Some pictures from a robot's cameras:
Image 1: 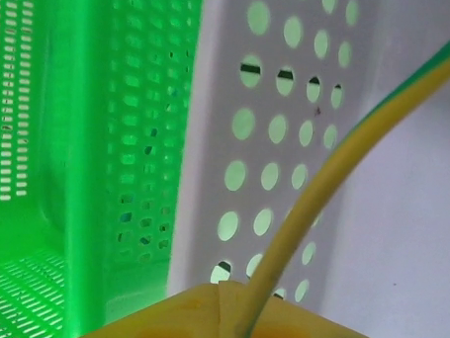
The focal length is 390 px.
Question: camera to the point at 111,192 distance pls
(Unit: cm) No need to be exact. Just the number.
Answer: 12

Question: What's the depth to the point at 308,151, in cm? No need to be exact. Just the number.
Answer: 13

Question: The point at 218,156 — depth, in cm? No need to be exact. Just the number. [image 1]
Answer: 11

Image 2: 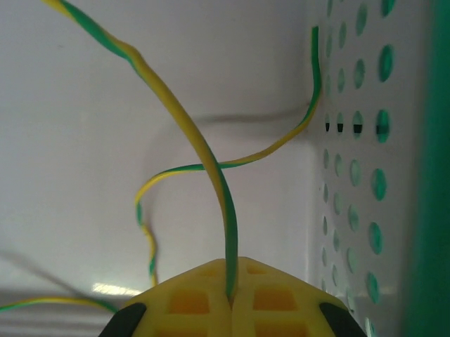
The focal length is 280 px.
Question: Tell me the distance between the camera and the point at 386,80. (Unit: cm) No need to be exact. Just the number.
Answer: 7

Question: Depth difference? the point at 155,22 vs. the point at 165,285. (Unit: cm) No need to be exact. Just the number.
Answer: 6

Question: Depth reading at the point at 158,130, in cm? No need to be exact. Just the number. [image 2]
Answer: 14

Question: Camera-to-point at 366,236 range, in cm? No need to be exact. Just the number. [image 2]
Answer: 8

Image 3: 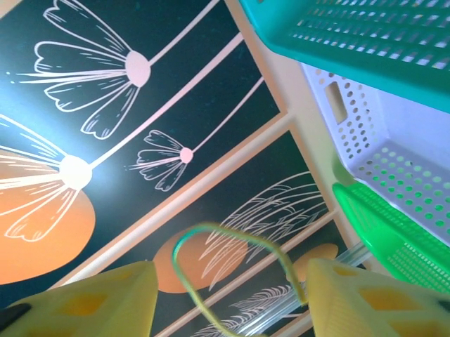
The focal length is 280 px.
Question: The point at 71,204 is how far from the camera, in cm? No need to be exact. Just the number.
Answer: 42

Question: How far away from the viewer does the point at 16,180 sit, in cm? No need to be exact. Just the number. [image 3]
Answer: 36

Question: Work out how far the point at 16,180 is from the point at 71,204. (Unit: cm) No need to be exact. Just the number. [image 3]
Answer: 8

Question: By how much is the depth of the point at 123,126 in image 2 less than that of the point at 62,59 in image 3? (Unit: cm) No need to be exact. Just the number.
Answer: 17

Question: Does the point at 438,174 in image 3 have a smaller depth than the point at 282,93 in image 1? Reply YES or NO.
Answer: NO

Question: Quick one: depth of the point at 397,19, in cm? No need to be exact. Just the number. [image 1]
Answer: 14

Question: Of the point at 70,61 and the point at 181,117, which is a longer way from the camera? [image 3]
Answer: point at 181,117

